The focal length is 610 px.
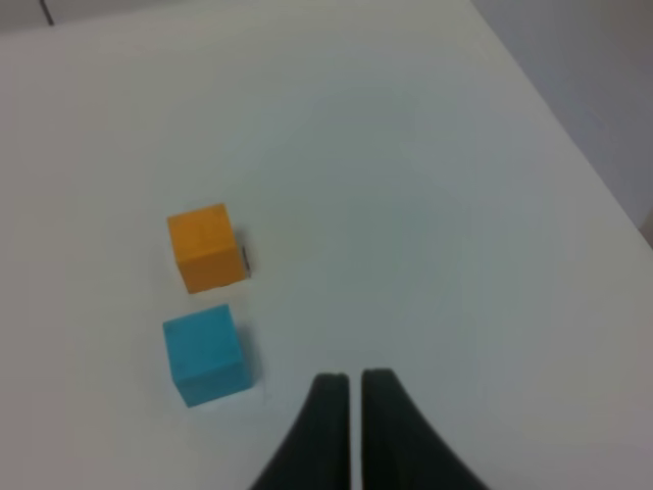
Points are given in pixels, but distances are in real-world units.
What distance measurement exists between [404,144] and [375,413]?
43.3 cm

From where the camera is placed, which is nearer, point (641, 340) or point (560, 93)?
point (641, 340)

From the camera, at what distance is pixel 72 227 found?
0.47 metres

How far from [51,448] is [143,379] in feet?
0.21

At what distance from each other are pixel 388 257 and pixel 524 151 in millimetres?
155

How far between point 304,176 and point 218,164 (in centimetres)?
7.3

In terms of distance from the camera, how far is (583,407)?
0.36 meters

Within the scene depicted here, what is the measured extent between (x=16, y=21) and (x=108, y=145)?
0.703ft

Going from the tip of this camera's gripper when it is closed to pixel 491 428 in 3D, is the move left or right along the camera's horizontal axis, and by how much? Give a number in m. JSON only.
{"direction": "right", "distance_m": 0.092}

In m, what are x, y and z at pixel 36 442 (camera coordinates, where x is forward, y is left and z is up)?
(0.368, 0.171, -0.115)

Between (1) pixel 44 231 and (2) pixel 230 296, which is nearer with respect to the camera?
(2) pixel 230 296

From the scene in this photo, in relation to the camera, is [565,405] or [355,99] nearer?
[565,405]

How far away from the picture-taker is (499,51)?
581 millimetres

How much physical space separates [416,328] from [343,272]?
2.63 inches

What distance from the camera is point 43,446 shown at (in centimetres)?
36.6

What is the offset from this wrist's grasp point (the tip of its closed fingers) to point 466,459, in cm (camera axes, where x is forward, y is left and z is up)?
(22.9, -7.5, -8.8)

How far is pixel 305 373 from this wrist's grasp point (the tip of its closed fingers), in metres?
0.27

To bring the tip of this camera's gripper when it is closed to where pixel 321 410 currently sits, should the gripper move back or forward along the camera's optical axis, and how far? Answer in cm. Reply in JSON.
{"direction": "back", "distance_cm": 2.2}

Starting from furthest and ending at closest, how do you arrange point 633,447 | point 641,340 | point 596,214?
point 596,214 > point 641,340 > point 633,447

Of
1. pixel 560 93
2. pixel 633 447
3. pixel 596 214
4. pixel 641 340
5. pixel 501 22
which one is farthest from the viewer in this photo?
pixel 501 22

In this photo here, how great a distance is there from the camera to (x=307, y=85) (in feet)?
1.85

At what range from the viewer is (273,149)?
51.4cm

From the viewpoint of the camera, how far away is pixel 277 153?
20.12 inches

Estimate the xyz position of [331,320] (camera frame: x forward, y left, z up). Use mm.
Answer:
(410, -4, -47)

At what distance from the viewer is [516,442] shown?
35.3 cm

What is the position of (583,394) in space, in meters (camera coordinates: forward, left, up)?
(0.369, -0.154, -0.087)

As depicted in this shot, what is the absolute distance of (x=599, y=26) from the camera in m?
0.45
